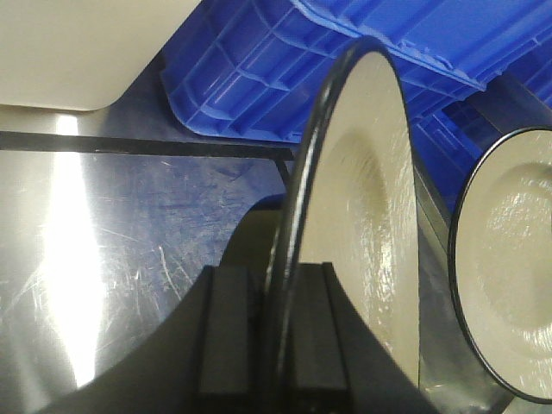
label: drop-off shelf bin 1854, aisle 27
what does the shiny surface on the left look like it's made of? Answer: metal, probably steel
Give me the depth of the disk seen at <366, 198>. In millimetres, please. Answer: Around 207 millimetres
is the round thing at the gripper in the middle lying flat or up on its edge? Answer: up on its edge
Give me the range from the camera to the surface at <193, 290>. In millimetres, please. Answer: Around 96 millimetres
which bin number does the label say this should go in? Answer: bin 1854
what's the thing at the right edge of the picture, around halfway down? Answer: it's a round off-white plate with a dark rim.
